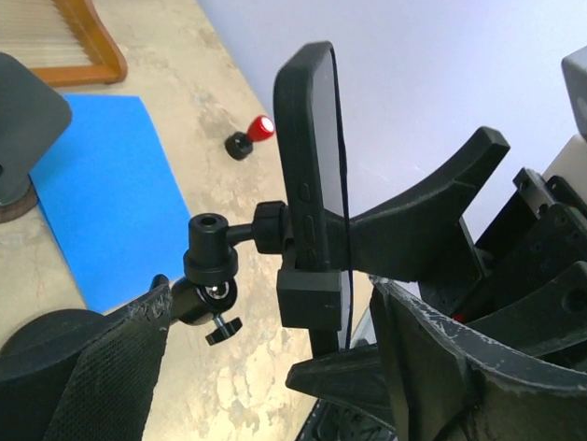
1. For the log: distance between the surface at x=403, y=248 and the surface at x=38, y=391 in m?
roughly 0.191 m
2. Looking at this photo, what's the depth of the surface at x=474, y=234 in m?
roughly 0.705 m
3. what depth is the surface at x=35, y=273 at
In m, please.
roughly 0.352 m
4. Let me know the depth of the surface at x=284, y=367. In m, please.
roughly 0.523 m
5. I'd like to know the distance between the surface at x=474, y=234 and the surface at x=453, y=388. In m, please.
roughly 0.677 m
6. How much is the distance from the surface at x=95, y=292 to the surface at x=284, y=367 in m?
roughly 0.257 m
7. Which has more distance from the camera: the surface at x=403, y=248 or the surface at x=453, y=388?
the surface at x=403, y=248
